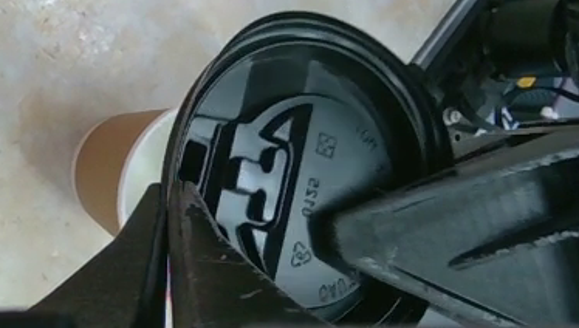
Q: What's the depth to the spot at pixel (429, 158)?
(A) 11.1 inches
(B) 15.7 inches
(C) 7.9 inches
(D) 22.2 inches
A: C
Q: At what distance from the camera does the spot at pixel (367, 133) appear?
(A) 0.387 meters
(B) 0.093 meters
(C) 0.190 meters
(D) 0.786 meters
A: C
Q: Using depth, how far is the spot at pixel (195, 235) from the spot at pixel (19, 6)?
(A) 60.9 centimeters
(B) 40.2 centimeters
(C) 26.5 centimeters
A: C
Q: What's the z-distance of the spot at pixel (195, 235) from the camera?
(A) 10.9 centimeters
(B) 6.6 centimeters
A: A
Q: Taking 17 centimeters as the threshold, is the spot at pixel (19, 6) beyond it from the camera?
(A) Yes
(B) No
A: A
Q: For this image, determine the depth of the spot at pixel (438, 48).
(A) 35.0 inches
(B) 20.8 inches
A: B
